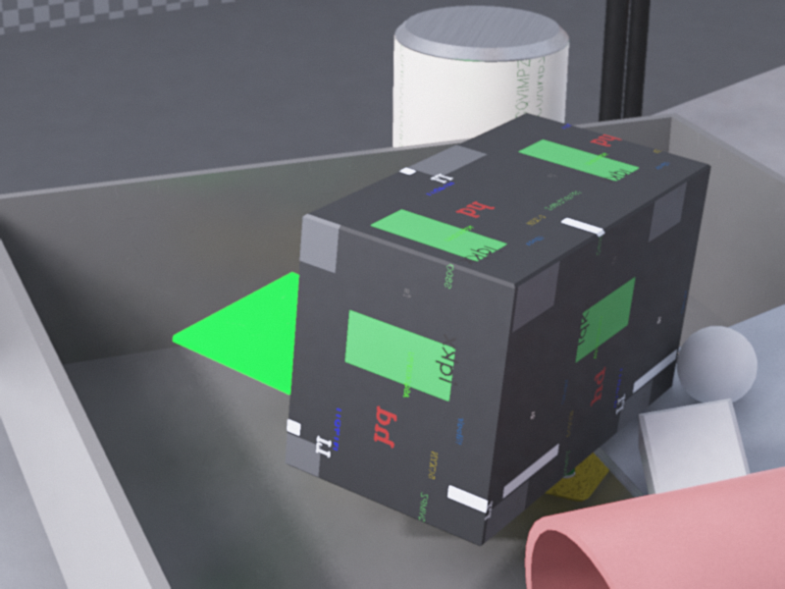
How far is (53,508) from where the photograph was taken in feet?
1.78

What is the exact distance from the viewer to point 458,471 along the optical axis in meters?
0.46

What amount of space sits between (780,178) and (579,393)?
0.703 ft

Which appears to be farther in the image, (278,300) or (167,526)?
(278,300)

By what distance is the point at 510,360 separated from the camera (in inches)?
17.36

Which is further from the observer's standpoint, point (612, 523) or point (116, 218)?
point (116, 218)

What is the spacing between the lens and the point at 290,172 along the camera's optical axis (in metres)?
0.68

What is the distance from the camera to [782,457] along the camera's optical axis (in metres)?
0.52

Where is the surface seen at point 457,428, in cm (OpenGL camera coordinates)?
(1.7, -3.5, -45.3)

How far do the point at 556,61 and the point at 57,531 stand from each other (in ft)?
0.98

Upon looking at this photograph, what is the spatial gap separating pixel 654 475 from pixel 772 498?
9.0 centimetres

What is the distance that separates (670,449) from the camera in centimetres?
48.8

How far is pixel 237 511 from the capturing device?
57.3cm

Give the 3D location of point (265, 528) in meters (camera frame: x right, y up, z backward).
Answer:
(-0.042, -0.077, -0.564)

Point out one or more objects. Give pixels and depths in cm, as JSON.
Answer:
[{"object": "block", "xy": [691, 446], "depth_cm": 48.8}, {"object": "ball", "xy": [716, 364], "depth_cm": 53.1}]

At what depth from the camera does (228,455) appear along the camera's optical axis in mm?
608

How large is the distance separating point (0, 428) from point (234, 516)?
0.366 ft

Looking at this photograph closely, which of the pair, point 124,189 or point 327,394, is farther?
point 124,189
